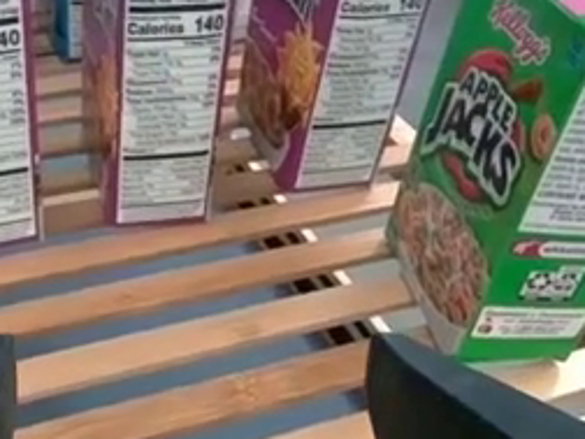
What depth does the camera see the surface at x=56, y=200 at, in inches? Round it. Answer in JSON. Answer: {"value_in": 12}
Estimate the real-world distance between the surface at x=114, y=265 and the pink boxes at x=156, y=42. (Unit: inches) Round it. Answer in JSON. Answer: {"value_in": 3}
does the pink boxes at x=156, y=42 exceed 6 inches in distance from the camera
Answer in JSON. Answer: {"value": true}
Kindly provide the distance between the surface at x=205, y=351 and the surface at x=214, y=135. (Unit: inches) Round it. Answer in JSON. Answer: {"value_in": 3}
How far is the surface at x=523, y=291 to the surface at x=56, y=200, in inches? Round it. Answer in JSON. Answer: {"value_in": 7}
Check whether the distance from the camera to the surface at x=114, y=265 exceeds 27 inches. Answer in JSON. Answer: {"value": false}
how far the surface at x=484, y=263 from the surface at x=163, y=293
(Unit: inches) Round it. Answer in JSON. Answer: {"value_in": 4}
